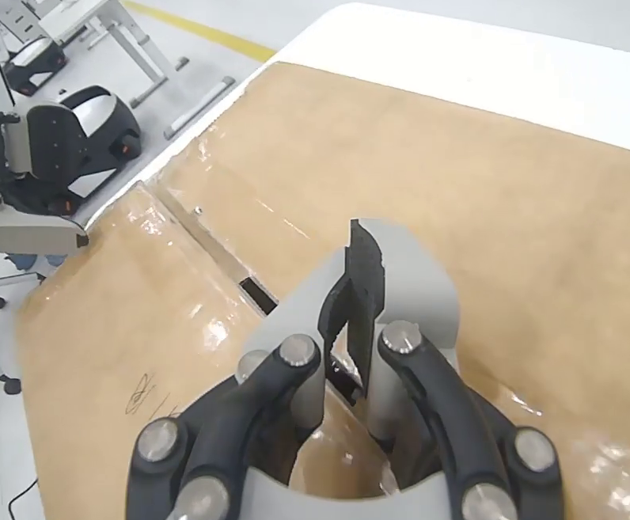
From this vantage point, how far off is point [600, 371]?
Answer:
9.2 cm
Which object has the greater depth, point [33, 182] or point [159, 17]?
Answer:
point [159, 17]
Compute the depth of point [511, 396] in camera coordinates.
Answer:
10.2 cm
